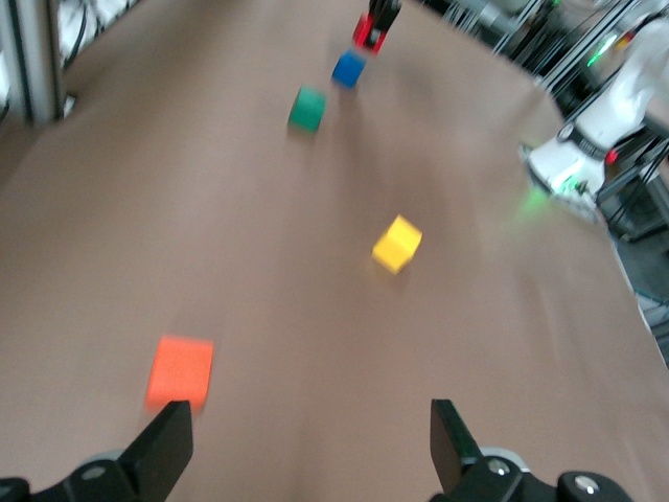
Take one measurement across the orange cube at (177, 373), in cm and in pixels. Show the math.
Actual span: about 5.2 cm
Opposite edges: (151, 370), (209, 378)
Apparent span = sqrt((209 - 151)^2 + (378 - 370)^2) = 59 px
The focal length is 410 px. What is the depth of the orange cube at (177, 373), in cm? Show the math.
Depth = focal length * actual span / apparent span = 410 * 5.2 / 59 = 36.1 cm
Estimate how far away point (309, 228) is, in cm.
60.0
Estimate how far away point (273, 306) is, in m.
0.50
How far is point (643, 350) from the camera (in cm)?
81.5
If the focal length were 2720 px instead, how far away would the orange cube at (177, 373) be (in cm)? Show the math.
Depth = focal length * actual span / apparent span = 2720 * 5.2 / 59 = 239.7 cm
